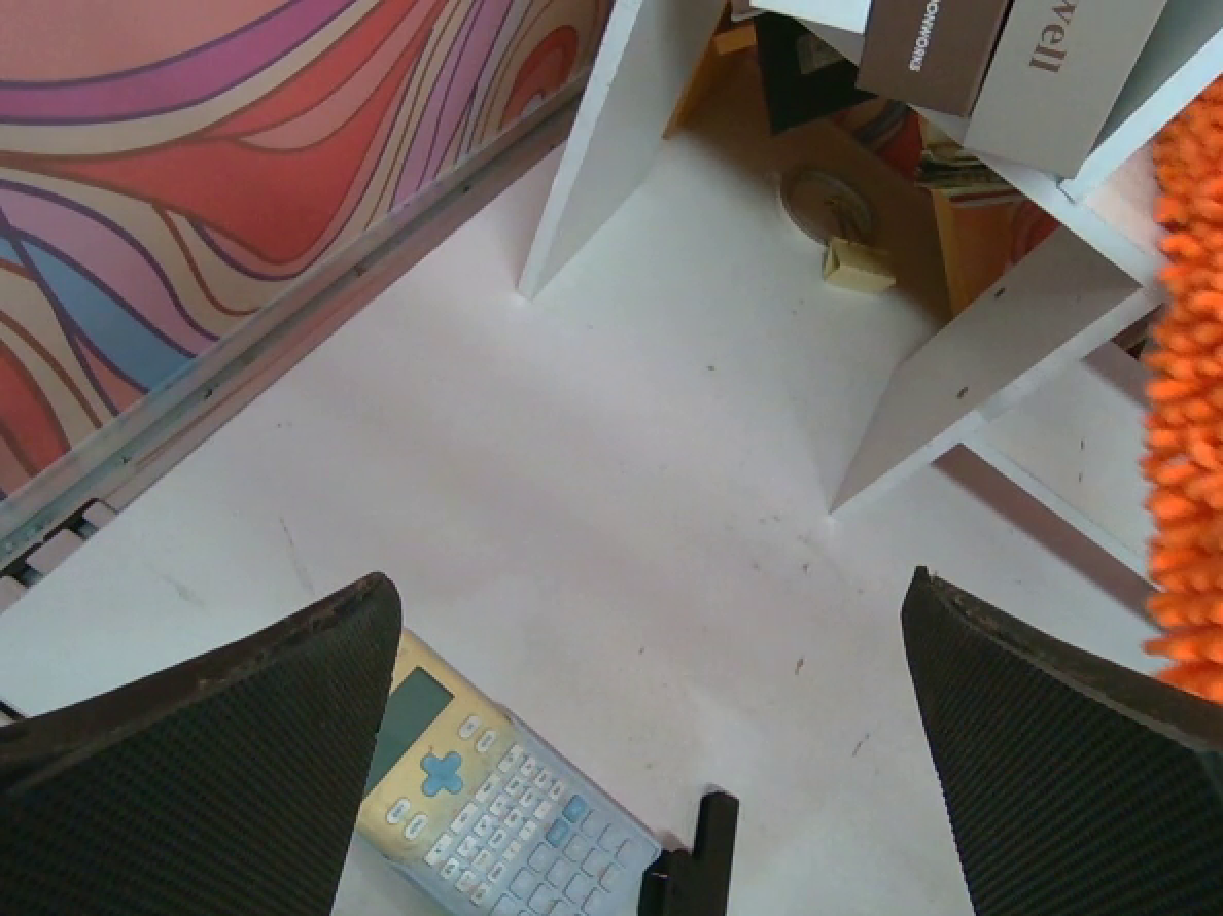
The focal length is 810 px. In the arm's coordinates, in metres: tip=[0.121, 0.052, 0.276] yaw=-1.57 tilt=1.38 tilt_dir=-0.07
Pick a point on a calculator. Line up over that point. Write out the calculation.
Calculator: pixel (478, 812)
Where the gripper would land: (444, 782)
Error right in the picture: about 0.017 m
Error up in the picture: about -0.011 m
Picture right, in the arm's axes = (cos(yaw), sin(yaw)) = (cos(-1.57), sin(-1.57)) = (0.001, -1.000)
Picture up, in the arm's axes = (-sin(yaw), cos(yaw)) = (1.000, 0.001)
Move = error right * picture right + error up * picture up = 0.017 * (0.001, -1.000) + (-0.011) * (1.000, 0.001) = (-0.011, -0.017) m
Target = tip + move = (0.121, 0.052) + (-0.011, -0.017) = (0.110, 0.035) m
Distance to move = sqrt((-0.011)^2 + (-0.017)^2) = 0.02025 m
Lined up to begin with (within 0.02 m)? 0.02025 >= 0.02, so no
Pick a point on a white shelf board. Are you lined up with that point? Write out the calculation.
White shelf board: pixel (1067, 443)
Where the gripper would land: (444, 782)
Error right in the picture: about 0.304 m
Error up in the picture: about 0.182 m
Picture right, in the arm's axes = (cos(yaw), sin(yaw)) = (cos(-1.57), sin(-1.57)) = (0.001, -1.000)
Picture up, in the arm's axes = (-sin(yaw), cos(yaw)) = (1.000, 0.001)
Move = error right * picture right + error up * picture up = 0.304 * (0.001, -1.000) + 0.182 * (1.000, 0.001) = (0.182, -0.304) m
Target = tip + move = (0.121, 0.052) + (0.182, -0.304) = (0.303, -0.252) m
Distance to move = sqrt(0.182^2 + (-0.304)^2) = 0.354 m
Lined up (within 0.02 m)? 0.354 >= 0.02, so no
